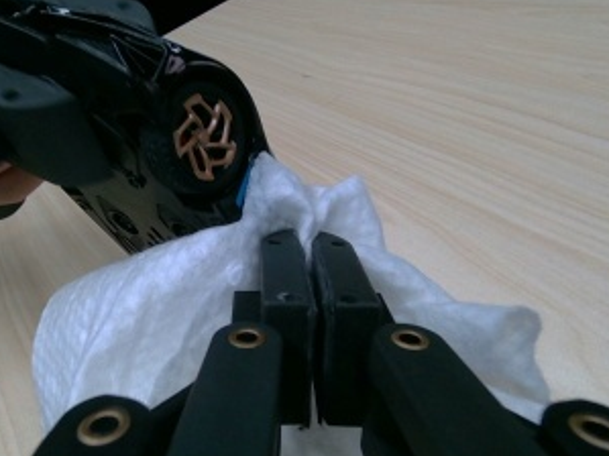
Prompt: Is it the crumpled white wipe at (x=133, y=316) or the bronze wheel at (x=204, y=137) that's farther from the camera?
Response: the bronze wheel

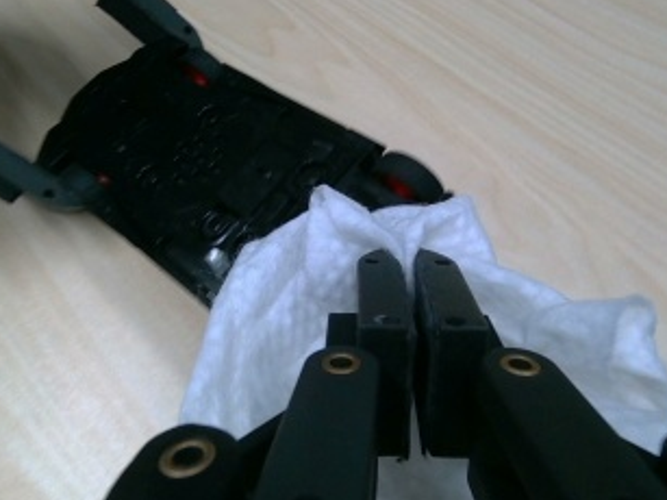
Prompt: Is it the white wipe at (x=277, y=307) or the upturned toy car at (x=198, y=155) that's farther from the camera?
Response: the upturned toy car

